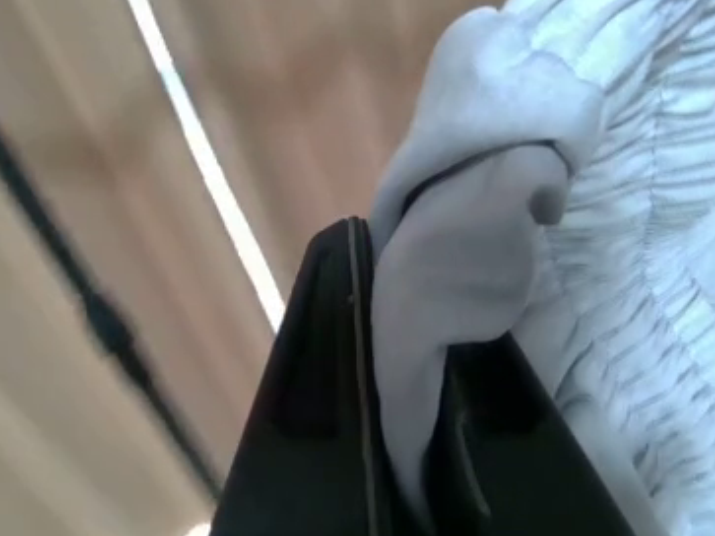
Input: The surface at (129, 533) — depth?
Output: 102.8 centimetres.
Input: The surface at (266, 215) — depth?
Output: 78.5 centimetres.
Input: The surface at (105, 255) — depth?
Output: 75.4 centimetres.
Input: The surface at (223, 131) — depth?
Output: 71.3 centimetres.
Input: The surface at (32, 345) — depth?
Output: 81.5 centimetres.
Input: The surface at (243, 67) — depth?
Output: 68.6 centimetres.
